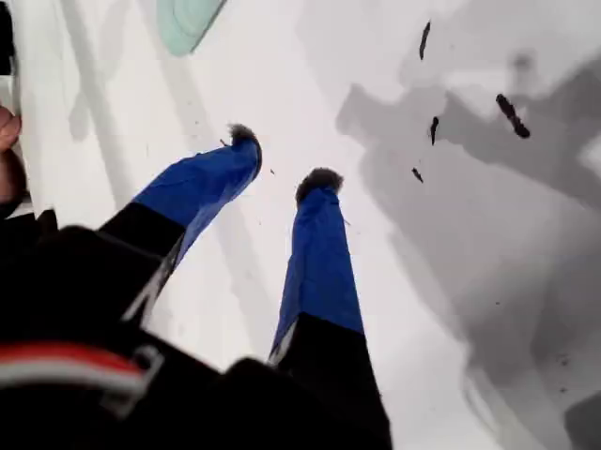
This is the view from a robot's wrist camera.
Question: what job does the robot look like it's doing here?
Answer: Possibly picking up small dark bits

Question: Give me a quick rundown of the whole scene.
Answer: Two gripper fingers wrapped in blue, with fuzzy dark tips, reach over a white surface. A few small dark pieces lie on the right among grey shadows, and part of a pale green object shows at the top. Part of a hand seems to be at the left edge.

Question: Let me check the distance from pixel (198, 261) to the spot @ (189, 17). Report lengths in metres. Roughly is fine. Leave out the unit.
Answer: 0.16

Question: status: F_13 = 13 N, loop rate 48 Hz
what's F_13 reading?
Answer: 13 N

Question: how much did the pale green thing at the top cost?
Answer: Can't tell its price from a photo.

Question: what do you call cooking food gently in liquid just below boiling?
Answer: Simmering

